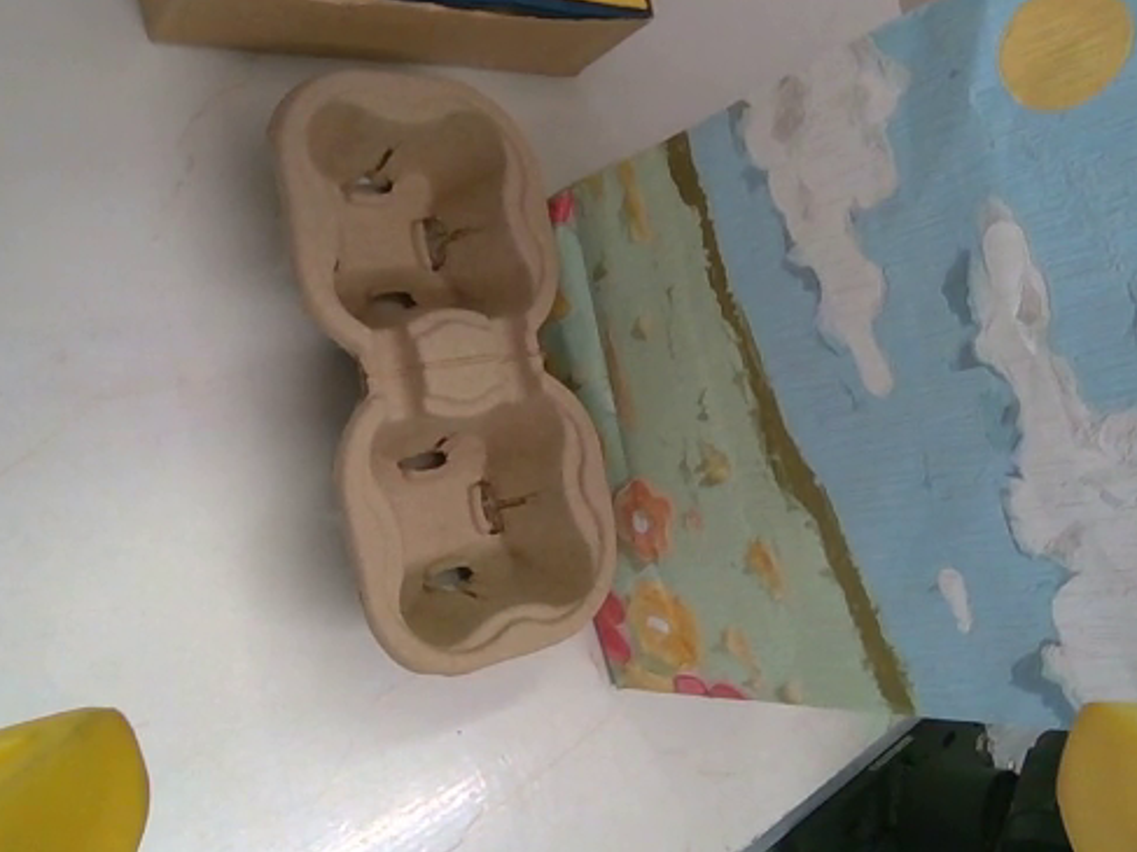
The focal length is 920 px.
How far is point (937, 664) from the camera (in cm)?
27.9
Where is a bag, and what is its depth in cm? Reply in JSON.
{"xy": [958, 367], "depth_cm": 25.2}
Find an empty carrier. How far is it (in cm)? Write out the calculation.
Position in the image: (444, 367)
Edge pixels: (389, 75), (508, 658)
Size in pixels = √((508 - 389)² + (658 - 75)²) = 595 px
Actual size ≈ 20.9 cm
Distance = focal length · actual size / size in pixels = 920 · 20.9 / 595 = 32.3 cm
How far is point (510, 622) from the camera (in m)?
0.32
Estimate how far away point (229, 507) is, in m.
0.31
